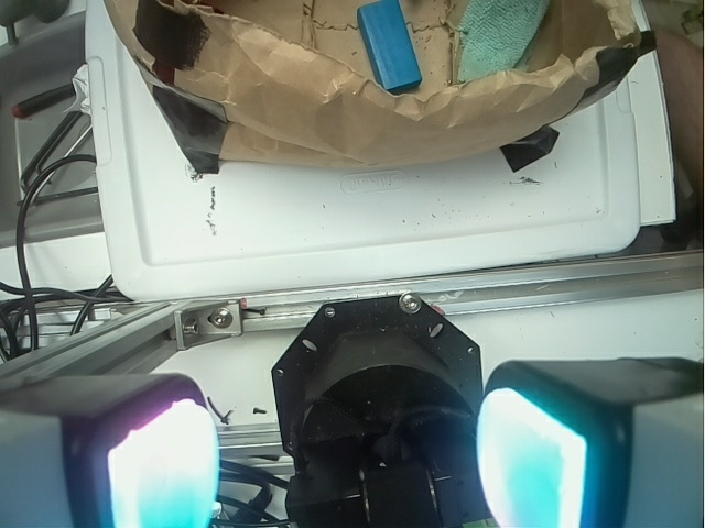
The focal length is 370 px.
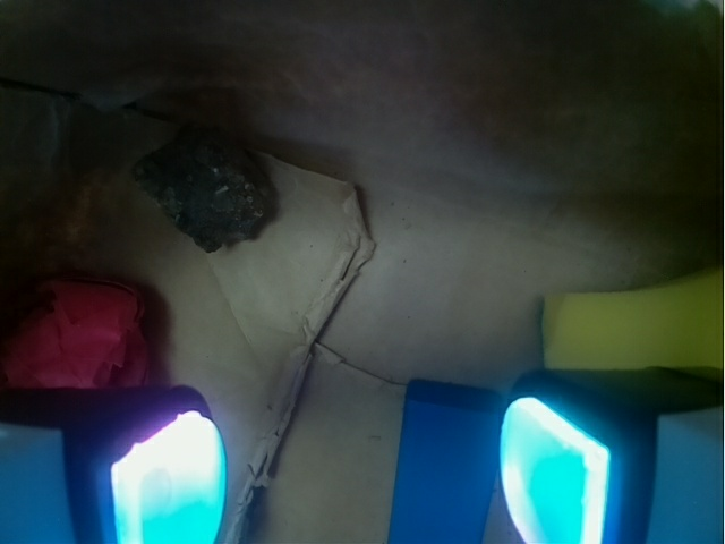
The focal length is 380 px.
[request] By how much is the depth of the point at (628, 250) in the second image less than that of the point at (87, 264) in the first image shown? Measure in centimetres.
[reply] 18.3 cm
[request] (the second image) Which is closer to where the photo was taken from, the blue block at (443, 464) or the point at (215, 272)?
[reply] the blue block at (443, 464)
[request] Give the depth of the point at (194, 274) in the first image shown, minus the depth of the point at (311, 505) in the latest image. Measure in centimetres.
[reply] 14.9 cm
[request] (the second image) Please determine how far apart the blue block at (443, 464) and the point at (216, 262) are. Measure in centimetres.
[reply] 9.2 cm
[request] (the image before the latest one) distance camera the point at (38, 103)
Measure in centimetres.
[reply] 28.2 cm
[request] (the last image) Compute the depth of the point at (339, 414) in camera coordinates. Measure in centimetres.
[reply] 11.6 cm
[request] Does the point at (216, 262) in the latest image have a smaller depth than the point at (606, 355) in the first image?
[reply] yep
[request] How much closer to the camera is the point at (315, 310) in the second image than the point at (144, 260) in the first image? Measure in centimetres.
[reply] 15.9 cm
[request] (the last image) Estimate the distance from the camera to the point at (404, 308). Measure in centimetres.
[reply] 11.1 cm
